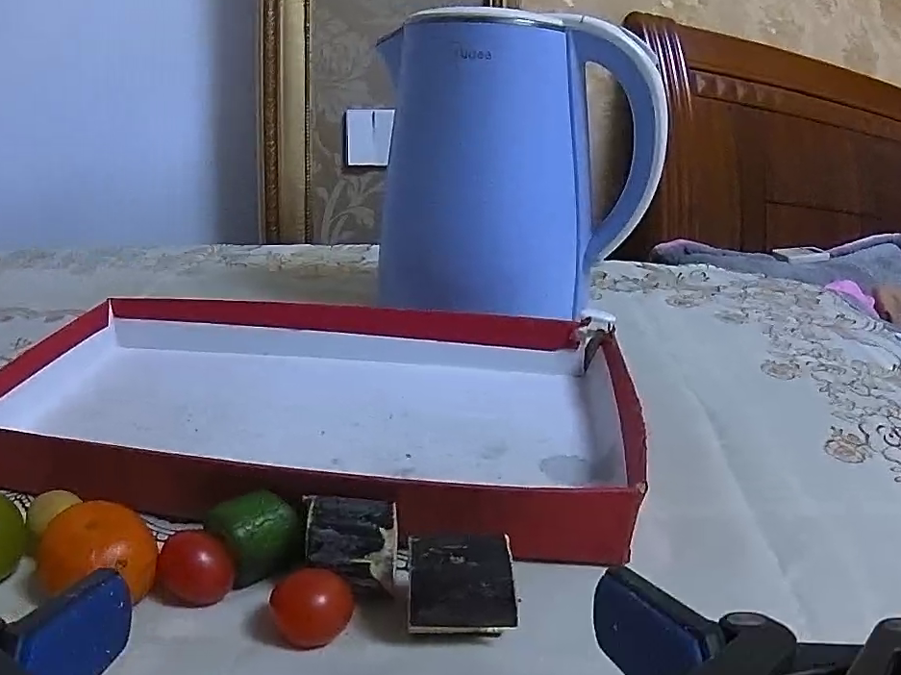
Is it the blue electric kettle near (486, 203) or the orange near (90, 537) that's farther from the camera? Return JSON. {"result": "blue electric kettle"}
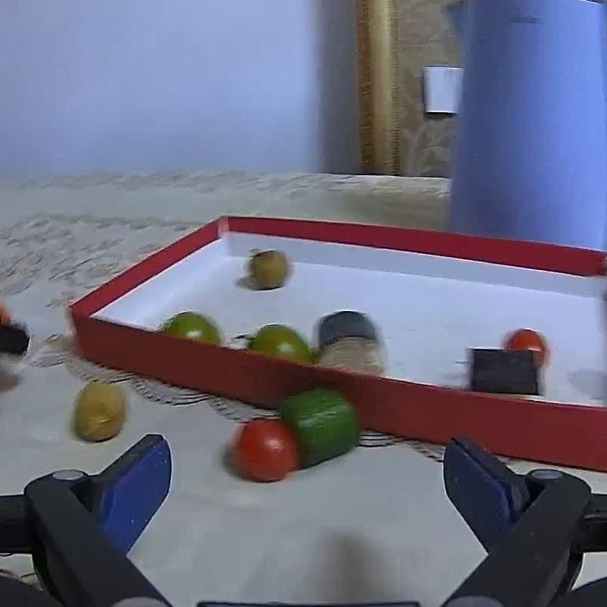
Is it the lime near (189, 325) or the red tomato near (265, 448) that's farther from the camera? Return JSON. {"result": "lime"}
